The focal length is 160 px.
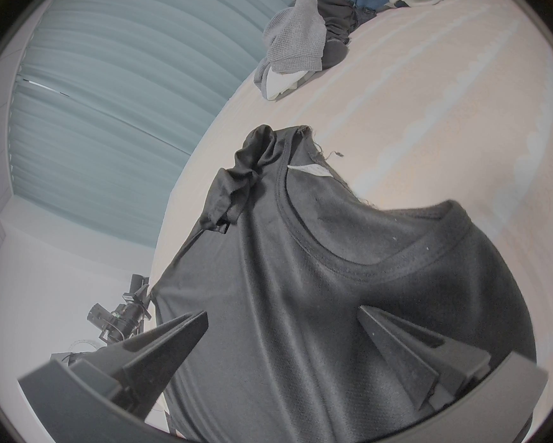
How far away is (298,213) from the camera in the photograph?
0.456 feet

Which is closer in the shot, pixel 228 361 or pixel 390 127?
pixel 390 127

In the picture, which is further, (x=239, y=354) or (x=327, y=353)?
(x=239, y=354)

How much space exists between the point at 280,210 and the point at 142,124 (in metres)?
1.670

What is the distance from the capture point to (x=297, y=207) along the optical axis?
142mm

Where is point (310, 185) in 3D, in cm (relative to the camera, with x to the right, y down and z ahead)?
(2.9, -3.1, 13.6)

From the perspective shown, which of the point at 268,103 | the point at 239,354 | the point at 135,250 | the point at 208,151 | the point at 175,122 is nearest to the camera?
the point at 239,354

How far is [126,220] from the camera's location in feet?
5.437

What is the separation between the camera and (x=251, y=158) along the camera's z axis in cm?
19.5

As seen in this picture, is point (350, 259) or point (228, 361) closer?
point (350, 259)

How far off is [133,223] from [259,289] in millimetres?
2447

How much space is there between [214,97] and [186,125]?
1.093 feet

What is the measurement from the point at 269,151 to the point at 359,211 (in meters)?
0.140

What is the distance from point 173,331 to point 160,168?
1813 mm

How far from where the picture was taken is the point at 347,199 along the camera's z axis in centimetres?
10.6

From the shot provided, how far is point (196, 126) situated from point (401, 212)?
1.609 m

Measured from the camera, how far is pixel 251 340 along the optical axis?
12.2 cm

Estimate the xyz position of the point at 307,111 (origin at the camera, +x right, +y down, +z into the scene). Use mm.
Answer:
(40, -142, 189)

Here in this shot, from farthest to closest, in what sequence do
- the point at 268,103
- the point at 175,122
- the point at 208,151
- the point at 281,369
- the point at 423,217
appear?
the point at 175,122 > the point at 208,151 > the point at 268,103 > the point at 281,369 > the point at 423,217

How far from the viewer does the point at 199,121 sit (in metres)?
1.212

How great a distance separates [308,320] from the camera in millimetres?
97

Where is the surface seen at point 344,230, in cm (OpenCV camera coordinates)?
(4.5, 0.6, 10.5)

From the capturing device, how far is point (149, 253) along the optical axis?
6.772ft
